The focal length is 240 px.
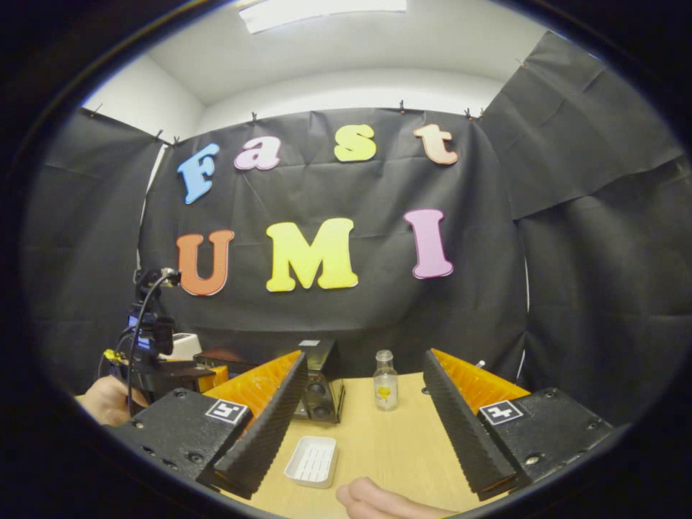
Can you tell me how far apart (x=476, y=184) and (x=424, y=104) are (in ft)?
2.245

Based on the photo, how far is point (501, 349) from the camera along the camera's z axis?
73.4cm

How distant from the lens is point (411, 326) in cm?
80.3

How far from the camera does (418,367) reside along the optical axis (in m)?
0.771

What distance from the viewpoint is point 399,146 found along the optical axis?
0.944 meters

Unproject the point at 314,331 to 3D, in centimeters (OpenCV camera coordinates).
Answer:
(-12.0, 30.3, 82.3)

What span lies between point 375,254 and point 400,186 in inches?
13.51

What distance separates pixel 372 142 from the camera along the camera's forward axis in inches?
37.62

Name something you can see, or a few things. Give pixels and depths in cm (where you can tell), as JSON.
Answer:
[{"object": "white ribbed tray", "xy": [311, 460]}, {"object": "oven", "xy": [319, 386], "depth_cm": 40.0}]

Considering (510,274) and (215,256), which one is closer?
(510,274)

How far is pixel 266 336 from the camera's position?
81.2 cm

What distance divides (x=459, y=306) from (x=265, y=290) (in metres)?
0.757

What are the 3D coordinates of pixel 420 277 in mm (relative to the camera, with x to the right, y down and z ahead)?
(277, 78, 828)

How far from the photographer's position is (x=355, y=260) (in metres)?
0.867

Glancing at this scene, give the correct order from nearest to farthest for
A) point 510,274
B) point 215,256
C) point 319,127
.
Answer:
point 510,274
point 215,256
point 319,127

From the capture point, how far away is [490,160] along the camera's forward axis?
861 mm

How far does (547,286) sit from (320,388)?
2.831 feet

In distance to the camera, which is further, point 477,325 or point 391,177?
point 391,177
